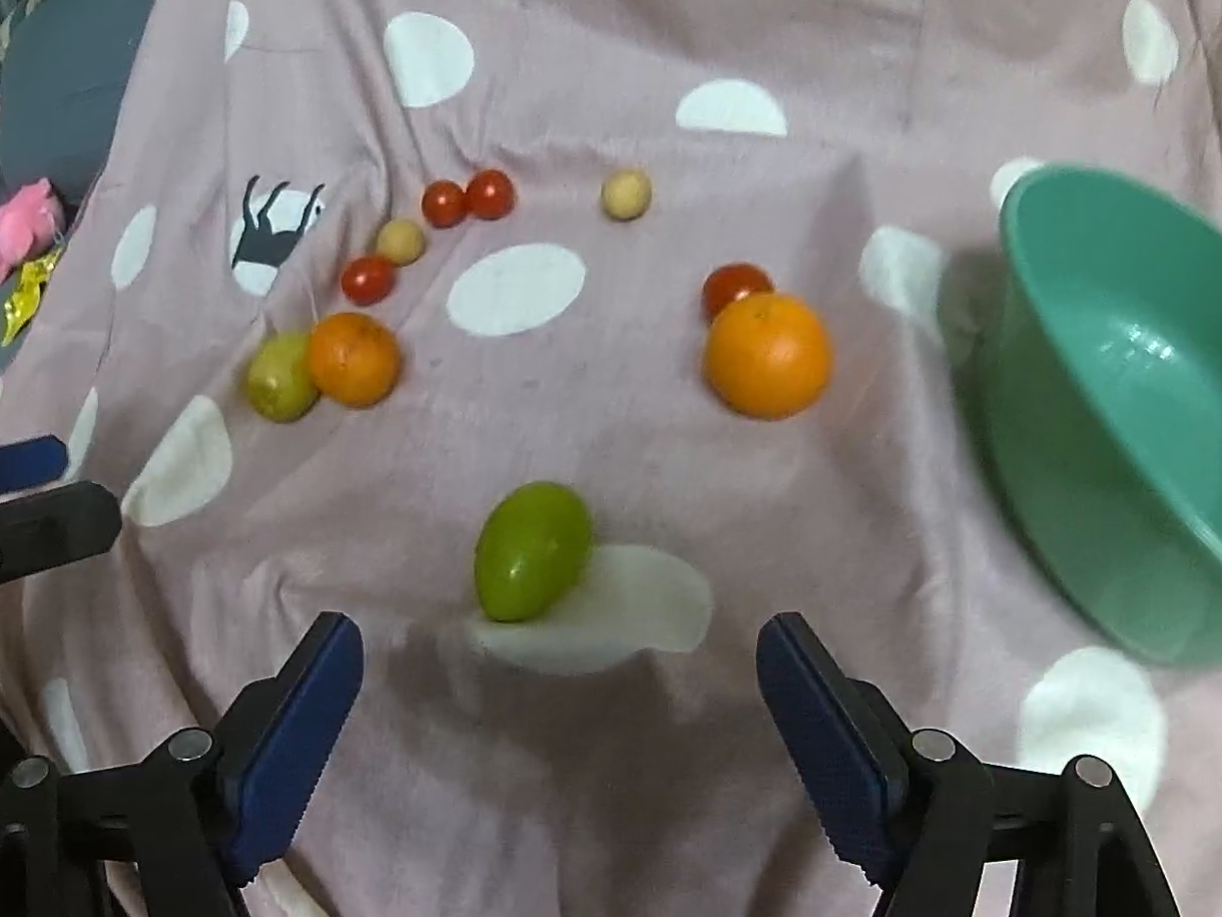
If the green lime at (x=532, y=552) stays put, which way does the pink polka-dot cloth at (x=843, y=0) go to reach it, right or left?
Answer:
left
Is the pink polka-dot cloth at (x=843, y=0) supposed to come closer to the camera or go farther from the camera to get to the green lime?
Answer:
closer
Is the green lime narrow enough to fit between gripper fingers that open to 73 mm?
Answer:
yes
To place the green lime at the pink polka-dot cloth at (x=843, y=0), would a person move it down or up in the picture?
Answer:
up
